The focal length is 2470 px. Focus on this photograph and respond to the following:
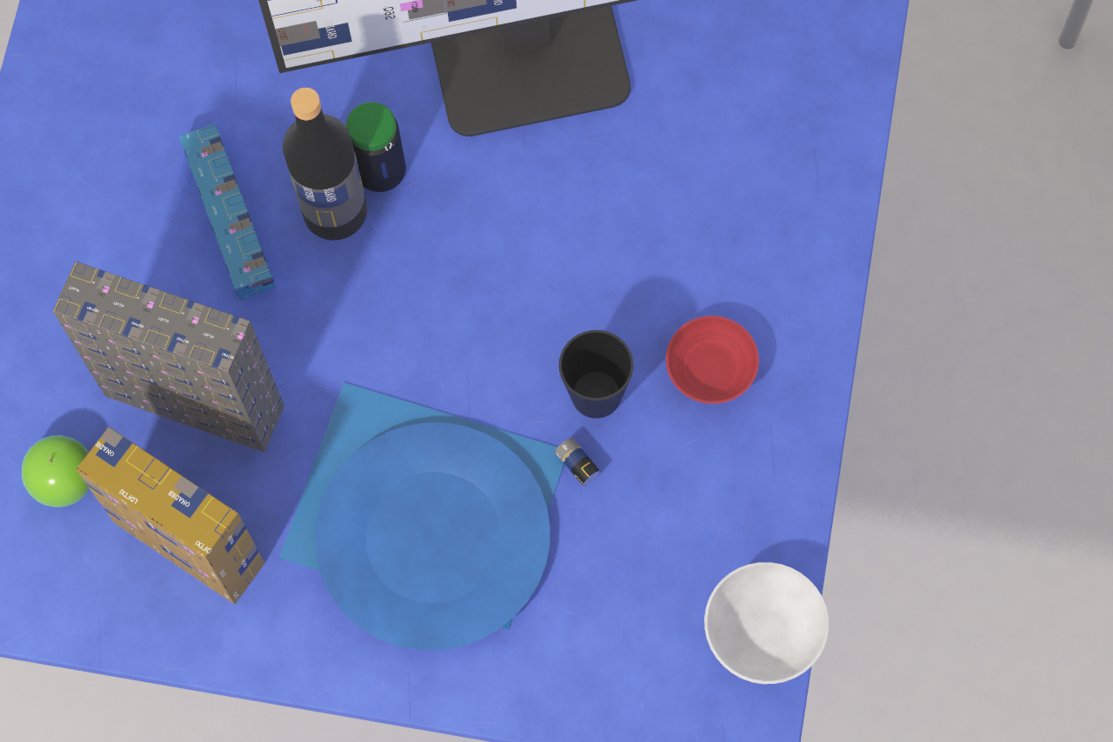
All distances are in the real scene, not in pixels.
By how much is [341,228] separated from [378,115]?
0.485 ft

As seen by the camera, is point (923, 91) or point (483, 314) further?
point (923, 91)

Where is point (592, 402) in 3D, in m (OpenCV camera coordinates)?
(0.040, 0.035, 2.706)

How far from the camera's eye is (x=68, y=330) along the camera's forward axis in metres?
2.60

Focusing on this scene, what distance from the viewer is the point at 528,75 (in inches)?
115.05

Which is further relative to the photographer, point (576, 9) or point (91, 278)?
point (576, 9)

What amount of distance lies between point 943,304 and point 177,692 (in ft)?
4.19

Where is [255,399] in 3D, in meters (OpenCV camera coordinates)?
(-0.325, 0.030, 2.665)

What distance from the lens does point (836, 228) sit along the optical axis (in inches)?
112.72

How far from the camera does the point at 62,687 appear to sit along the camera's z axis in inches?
140.67

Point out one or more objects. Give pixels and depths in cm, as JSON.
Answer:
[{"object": "battery", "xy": [577, 461], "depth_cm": 274.9}, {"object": "cup", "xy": [596, 372], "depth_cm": 280.8}]

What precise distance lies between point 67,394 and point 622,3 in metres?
0.78

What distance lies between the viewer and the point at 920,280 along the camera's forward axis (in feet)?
12.30

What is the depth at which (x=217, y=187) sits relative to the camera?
112.37 inches

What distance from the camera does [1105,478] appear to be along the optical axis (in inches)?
143.47

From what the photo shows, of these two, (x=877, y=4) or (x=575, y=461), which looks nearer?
(x=575, y=461)

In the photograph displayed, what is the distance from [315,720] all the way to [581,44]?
114.7 cm

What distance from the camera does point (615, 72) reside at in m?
2.92
